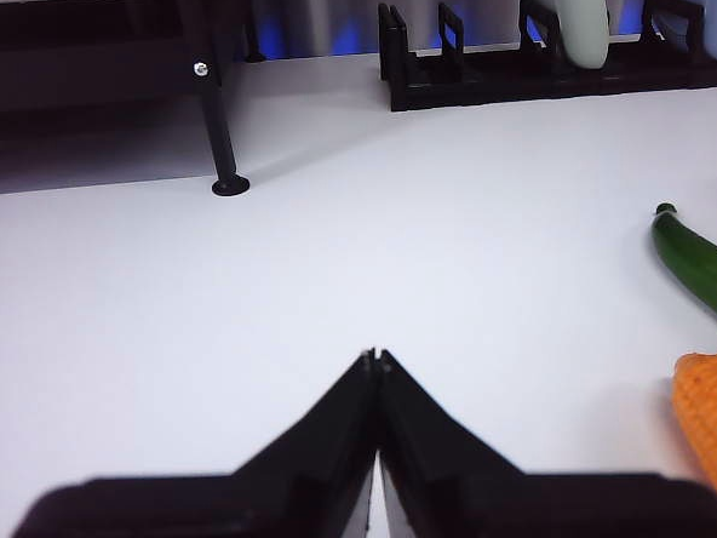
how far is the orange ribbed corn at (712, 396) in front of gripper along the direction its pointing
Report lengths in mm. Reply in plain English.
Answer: Depth-wise, along the approach, the orange ribbed corn at (712, 396) lies in front of the fingers by 57 millimetres.
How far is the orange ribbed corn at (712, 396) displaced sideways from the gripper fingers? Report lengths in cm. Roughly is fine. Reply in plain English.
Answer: The side offset from the fingertips to the orange ribbed corn at (712, 396) works out to 12 centimetres to the right.
